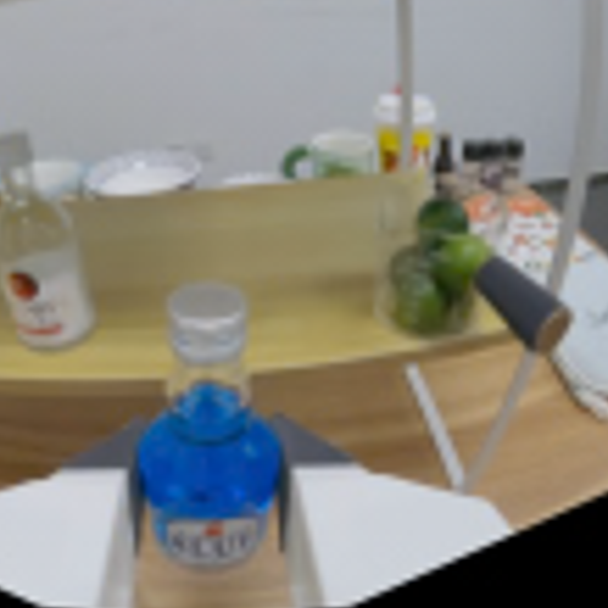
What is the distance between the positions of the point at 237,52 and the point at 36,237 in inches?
73.33

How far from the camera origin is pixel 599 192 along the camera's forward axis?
245.9cm

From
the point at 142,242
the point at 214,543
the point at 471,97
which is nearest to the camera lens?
the point at 214,543

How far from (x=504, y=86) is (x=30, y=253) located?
2406 millimetres

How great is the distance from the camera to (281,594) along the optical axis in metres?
0.264

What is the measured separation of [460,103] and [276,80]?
892 millimetres

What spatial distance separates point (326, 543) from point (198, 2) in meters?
1.976

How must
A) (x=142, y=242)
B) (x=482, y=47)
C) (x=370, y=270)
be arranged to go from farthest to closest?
(x=482, y=47), (x=142, y=242), (x=370, y=270)

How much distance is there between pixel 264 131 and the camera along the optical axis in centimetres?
197.9

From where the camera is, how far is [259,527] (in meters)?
0.118

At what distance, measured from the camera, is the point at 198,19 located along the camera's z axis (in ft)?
5.375

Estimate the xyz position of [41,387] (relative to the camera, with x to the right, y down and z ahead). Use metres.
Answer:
(-0.112, 0.042, 0.193)

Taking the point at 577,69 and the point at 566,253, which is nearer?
the point at 566,253

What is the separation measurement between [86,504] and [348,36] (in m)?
2.064

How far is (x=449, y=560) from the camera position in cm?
6.9

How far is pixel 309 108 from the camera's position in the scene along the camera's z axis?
77.10 inches

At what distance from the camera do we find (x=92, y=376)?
0.195 meters

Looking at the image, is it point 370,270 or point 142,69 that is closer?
point 370,270

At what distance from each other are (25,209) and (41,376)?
2.94 inches

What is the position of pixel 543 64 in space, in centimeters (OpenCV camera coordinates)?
(129.1, -108.7, 203.9)

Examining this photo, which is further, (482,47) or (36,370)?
(482,47)

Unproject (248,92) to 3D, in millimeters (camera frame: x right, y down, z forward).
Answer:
(-211, -866, 1862)

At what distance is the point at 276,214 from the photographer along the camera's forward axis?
1.047 ft
